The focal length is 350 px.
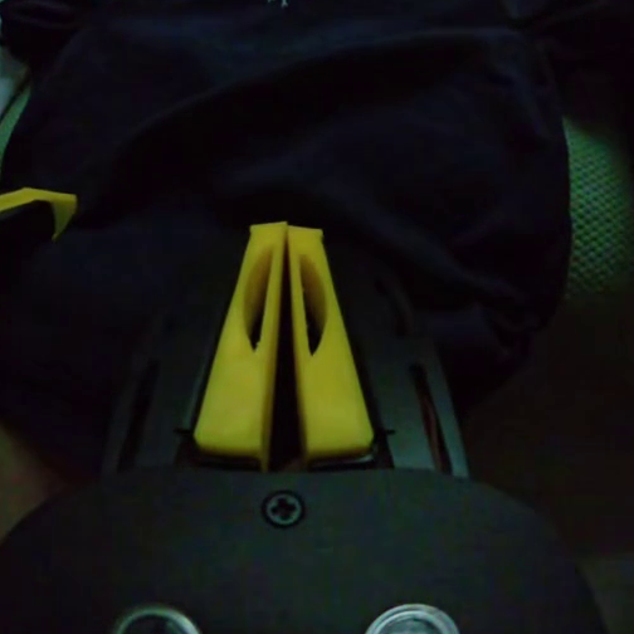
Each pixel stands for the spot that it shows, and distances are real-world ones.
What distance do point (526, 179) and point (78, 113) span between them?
349 mm

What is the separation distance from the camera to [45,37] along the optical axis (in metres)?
0.228

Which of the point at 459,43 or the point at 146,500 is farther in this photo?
the point at 459,43

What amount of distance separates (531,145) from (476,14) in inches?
5.39

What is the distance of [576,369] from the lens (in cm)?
19.8

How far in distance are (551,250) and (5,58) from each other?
56.1 cm

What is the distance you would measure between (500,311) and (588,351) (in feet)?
0.254

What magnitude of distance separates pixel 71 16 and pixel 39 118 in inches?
5.74

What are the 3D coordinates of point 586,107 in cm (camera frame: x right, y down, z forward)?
(22.4, -15.4, 20.2)

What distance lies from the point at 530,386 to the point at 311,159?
20.0cm

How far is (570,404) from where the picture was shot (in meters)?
0.198

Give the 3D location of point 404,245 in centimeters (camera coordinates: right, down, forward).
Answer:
(5.0, -3.9, 19.2)

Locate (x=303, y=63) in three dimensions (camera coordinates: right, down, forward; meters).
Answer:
(-0.007, -0.171, 0.199)

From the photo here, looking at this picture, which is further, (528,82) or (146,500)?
(528,82)

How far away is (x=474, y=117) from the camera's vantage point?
0.629 ft

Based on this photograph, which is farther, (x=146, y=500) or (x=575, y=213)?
(x=575, y=213)

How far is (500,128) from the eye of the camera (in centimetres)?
18.9

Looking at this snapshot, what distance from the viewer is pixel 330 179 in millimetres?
199

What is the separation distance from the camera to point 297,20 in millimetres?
219

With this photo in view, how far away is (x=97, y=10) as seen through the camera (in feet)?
0.763

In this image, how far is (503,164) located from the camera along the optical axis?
0.188m
